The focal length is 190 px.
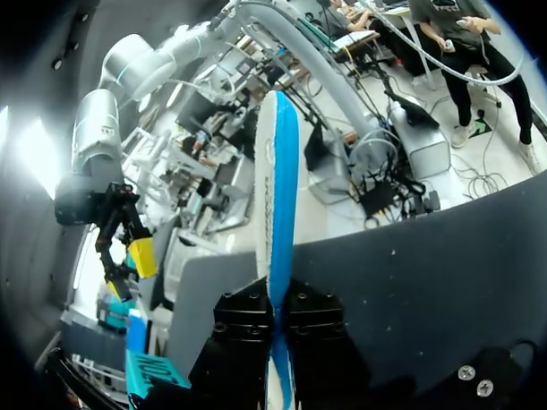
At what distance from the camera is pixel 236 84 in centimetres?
395.9

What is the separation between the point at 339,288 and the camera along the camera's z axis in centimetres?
20.6

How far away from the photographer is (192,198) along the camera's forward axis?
316.7cm

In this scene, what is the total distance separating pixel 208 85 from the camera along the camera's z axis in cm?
453.4

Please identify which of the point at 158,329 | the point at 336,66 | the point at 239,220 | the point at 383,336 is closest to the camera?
the point at 383,336

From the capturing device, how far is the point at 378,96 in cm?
135.8

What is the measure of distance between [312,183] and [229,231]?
54.45 inches

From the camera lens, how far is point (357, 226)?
929 millimetres

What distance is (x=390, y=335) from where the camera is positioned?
13.2 centimetres

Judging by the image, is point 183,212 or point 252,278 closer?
point 252,278

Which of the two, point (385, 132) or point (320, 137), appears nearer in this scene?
point (385, 132)

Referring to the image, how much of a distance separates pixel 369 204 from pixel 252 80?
4.199 metres

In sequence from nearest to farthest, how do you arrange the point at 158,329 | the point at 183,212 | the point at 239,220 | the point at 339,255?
1. the point at 339,255
2. the point at 158,329
3. the point at 239,220
4. the point at 183,212

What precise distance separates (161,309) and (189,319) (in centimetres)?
102.6

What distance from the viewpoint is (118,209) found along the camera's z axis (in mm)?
156

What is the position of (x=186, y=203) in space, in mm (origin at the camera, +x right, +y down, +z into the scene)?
(-1584, -32, 3205)

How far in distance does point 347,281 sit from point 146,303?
143.4 cm

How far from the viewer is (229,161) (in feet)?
6.938

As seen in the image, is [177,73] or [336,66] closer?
[336,66]

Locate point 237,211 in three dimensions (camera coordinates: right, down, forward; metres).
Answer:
(-0.389, 0.072, 2.040)

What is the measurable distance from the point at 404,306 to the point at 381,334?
0.123ft

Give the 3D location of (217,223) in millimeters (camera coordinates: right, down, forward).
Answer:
(-713, 229, 2317)

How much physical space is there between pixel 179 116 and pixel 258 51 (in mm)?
3112
